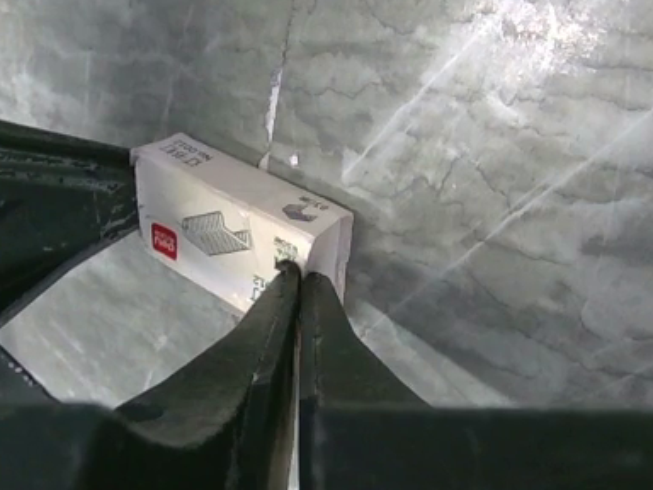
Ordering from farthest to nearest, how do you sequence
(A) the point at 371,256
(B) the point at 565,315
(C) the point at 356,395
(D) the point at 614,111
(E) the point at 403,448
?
1. (A) the point at 371,256
2. (B) the point at 565,315
3. (D) the point at 614,111
4. (C) the point at 356,395
5. (E) the point at 403,448

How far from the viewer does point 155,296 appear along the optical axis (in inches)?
8.52

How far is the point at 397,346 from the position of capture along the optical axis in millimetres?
157

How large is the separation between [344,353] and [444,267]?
0.05 metres

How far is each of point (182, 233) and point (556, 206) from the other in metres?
0.09

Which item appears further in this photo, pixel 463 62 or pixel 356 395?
pixel 463 62

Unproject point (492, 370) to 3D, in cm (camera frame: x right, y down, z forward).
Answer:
(3.5, 2.6, 14.3)

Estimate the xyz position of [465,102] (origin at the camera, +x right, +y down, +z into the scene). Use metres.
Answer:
(0.025, -0.026, 0.119)

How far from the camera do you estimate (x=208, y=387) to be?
0.281 feet

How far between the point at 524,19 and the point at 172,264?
10.5 cm

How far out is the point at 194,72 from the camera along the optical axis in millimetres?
159

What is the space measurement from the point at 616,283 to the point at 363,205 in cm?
5.3

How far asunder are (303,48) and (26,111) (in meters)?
0.12

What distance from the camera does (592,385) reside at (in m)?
0.13

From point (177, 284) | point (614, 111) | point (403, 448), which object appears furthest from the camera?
point (177, 284)

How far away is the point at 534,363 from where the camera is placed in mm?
135

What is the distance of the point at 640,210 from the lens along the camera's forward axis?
0.11 m

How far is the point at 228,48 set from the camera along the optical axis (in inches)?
5.86

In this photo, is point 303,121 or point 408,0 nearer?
point 408,0

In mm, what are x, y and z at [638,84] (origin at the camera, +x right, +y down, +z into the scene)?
(47, -24, 100)

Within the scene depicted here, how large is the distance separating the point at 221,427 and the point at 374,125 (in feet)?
0.27

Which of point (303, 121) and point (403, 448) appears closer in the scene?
point (403, 448)

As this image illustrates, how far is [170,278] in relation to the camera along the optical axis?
0.675ft
